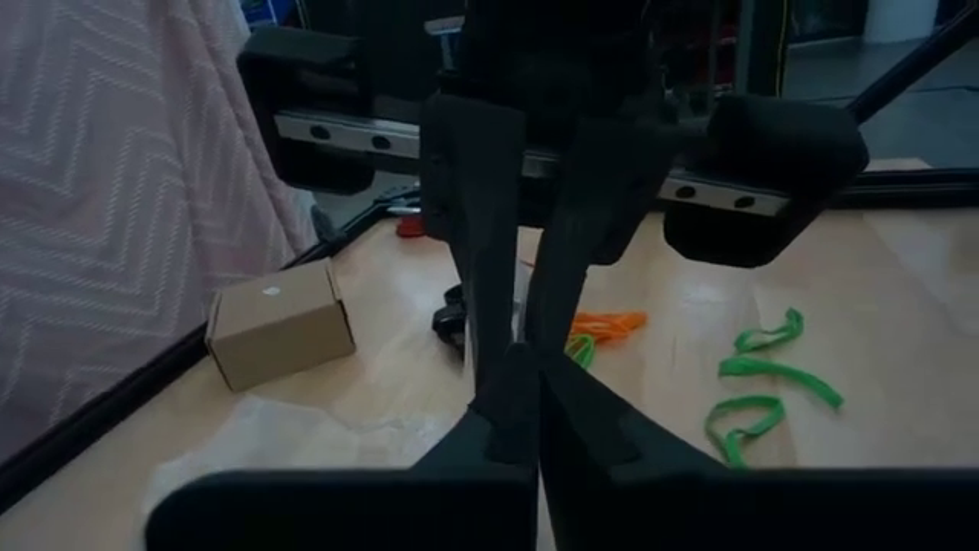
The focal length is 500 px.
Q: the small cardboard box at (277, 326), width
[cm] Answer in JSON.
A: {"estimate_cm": 10.3}
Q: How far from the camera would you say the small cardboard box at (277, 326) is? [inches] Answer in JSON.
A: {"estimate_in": 15.4}
